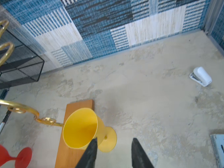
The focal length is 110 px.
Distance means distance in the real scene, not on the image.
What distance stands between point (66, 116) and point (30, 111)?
0.221 metres

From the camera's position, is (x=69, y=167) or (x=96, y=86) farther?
(x=96, y=86)

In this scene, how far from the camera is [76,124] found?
28.2cm

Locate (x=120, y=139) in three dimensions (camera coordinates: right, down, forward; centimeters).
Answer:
(2.7, 17.1, 36.7)

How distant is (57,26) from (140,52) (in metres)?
0.391

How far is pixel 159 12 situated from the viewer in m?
0.461

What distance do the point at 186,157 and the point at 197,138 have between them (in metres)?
0.059

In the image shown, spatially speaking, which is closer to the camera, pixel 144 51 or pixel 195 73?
pixel 195 73

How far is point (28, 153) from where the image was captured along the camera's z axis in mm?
447

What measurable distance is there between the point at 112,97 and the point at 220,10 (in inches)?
20.94

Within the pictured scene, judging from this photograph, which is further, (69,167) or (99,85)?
(99,85)

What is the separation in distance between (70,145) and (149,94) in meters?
0.296

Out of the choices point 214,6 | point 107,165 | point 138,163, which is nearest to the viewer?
point 138,163

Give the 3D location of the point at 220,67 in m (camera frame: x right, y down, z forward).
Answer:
(0.376, -0.054, 0.378)

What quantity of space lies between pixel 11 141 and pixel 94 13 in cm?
63.3

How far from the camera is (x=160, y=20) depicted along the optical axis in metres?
0.484

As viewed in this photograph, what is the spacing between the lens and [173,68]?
433mm

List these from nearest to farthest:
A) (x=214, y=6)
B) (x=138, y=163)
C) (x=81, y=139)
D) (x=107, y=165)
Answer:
(x=138, y=163)
(x=81, y=139)
(x=107, y=165)
(x=214, y=6)

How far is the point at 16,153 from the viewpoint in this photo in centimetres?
46.7

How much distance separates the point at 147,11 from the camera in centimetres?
45.9

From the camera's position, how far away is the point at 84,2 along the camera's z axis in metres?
0.429

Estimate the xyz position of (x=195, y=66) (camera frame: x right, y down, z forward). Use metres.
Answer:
(0.311, -0.062, 0.408)

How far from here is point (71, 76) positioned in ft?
1.956
